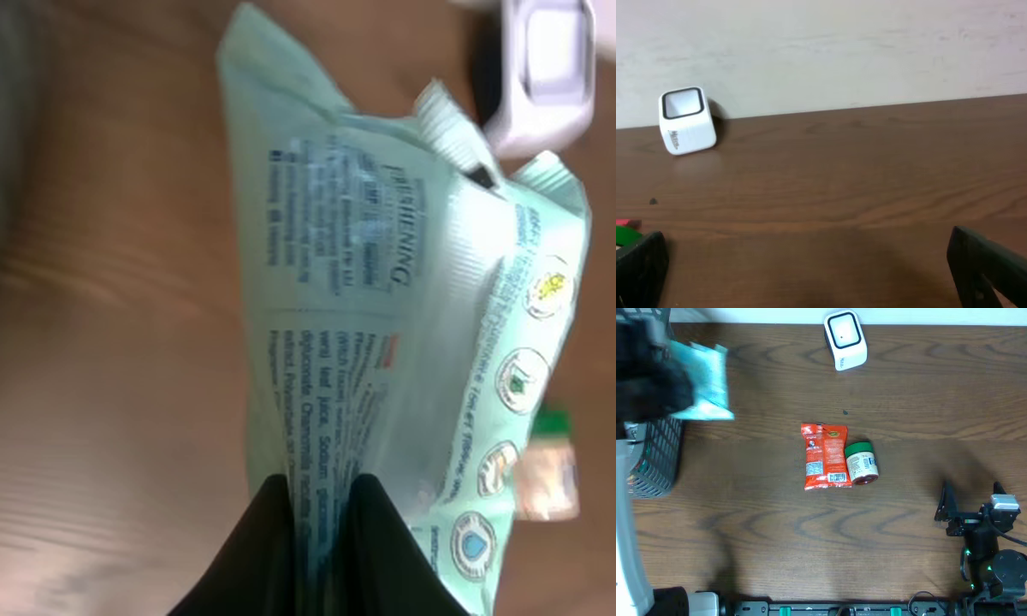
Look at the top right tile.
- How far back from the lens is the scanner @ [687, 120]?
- Maybe 47.2 cm.
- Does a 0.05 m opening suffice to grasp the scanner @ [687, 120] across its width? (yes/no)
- no
